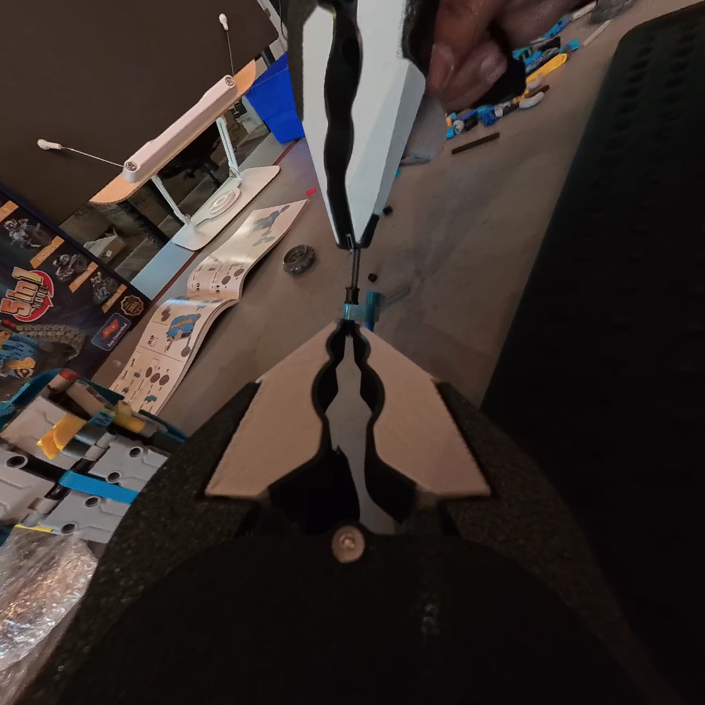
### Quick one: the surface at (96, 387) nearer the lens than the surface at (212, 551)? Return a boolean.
false

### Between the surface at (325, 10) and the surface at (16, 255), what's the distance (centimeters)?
43.0

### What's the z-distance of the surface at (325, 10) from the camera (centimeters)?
12.6

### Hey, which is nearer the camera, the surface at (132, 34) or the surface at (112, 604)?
surface at (112, 604)

